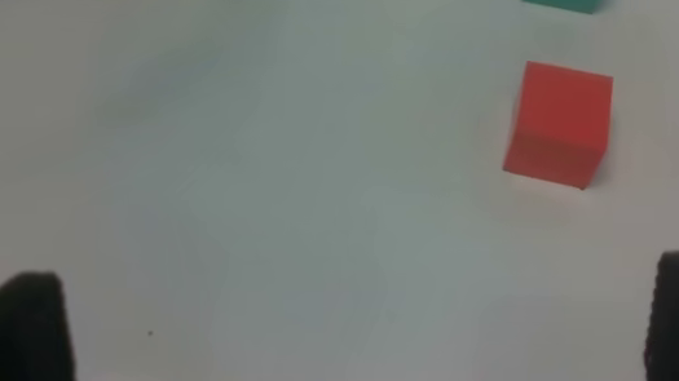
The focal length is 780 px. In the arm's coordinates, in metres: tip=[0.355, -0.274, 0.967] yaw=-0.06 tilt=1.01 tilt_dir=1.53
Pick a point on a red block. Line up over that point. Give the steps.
Red block: at (559, 123)
Where the gripper would land: below the picture
Offset right in the picture ≈ 0.096 m
Offset up in the picture ≈ 0.151 m
Picture right, in the arm's axes = (cos(yaw), sin(yaw)) = (cos(-0.06), sin(-0.06)) = (0.998, -0.060)
Picture up, in the arm's axes = (-sin(yaw), cos(yaw)) = (0.060, 0.998)
Move = offset right · picture right + offset up · picture up = 0.096 · (0.998, -0.060) + 0.151 · (0.060, 0.998) = (0.105, 0.145) m
New position = tip + move = (0.355, -0.274) + (0.105, 0.145) = (0.460, -0.129) m
Length of the move = √(0.105² + 0.145²) = 0.179 m
Already lined up (within 0.02 m)? 0.179 ≥ 0.02, so no
